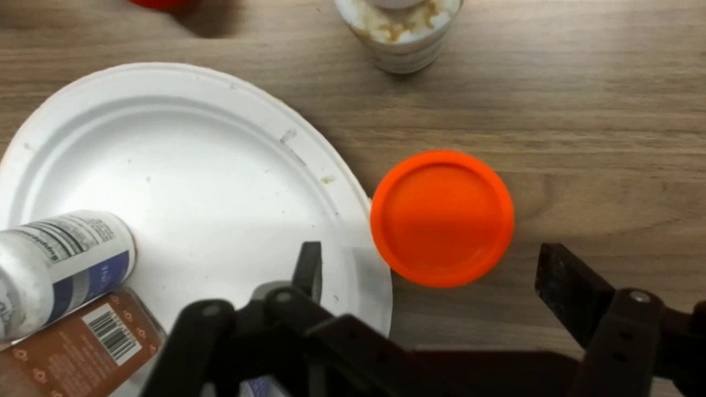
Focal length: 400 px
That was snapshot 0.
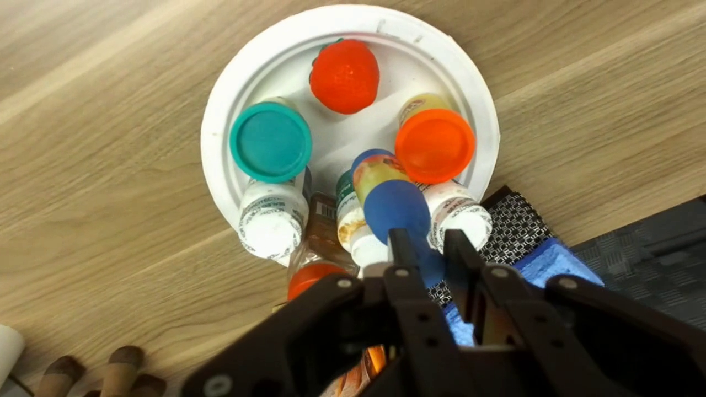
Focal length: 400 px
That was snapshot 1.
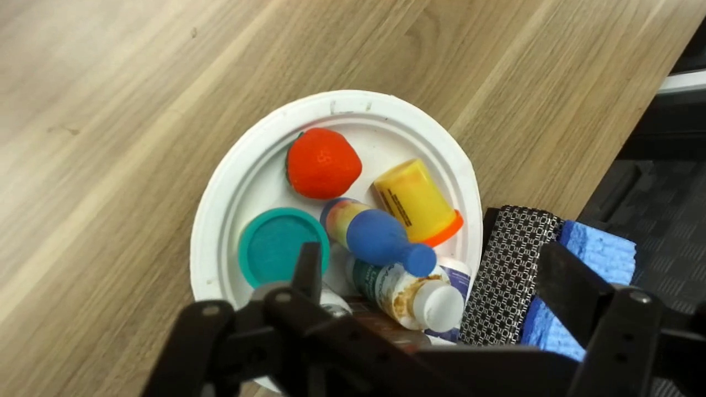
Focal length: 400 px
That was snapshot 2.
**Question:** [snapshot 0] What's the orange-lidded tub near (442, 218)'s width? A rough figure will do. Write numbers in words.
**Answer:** Five centimetres.

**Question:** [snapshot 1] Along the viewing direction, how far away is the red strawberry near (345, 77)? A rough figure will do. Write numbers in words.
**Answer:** Twenty-five centimetres.

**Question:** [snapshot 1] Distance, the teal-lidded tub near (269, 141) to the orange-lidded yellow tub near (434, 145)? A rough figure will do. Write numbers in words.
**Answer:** Eleven centimetres.

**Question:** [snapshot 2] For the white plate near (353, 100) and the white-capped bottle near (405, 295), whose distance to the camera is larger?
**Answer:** The white plate.

